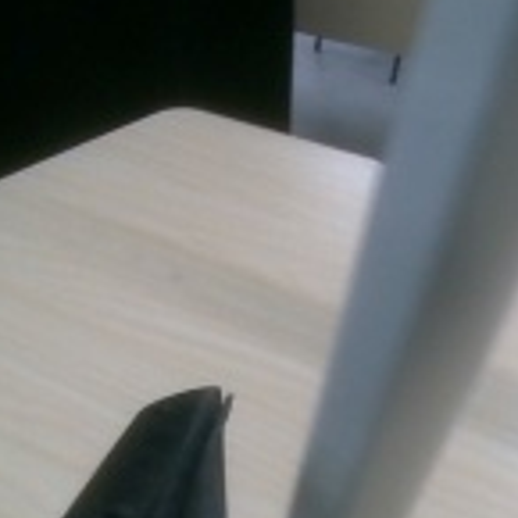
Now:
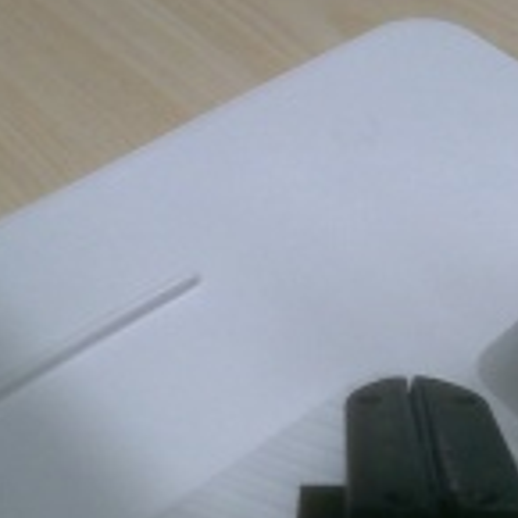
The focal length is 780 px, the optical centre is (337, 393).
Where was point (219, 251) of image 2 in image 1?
out of view
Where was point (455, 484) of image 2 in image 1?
out of view
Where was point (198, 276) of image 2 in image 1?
out of view
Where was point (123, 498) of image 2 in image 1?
out of view
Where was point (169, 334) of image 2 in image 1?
out of view
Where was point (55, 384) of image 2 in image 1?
out of view
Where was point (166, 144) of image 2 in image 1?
out of view
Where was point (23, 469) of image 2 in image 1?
out of view
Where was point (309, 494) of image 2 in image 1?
out of view
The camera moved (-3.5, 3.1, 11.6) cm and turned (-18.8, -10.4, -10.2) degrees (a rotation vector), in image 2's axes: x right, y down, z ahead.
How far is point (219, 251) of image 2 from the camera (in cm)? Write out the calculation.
Same point in image 1: out of view, so can't triangulate
Depth by eye ≈ 14.8 cm
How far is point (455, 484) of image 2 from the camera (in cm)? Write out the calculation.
Same point in image 1: out of view, so can't triangulate
Depth by eye ≈ 8.0 cm
